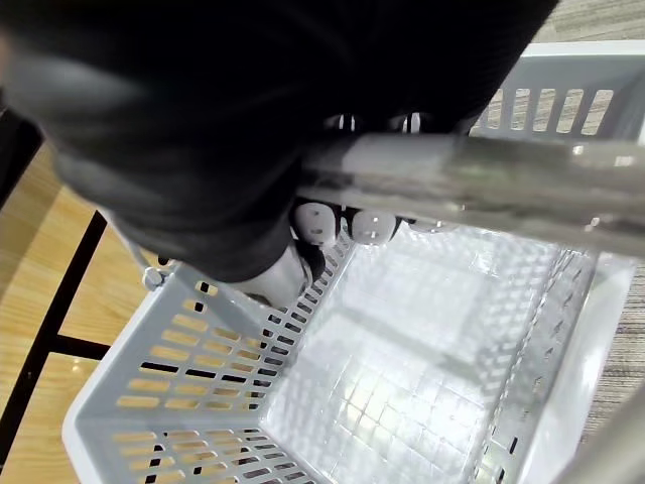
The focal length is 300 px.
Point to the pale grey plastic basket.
201,382

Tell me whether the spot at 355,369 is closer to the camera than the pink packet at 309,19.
Not in the image.

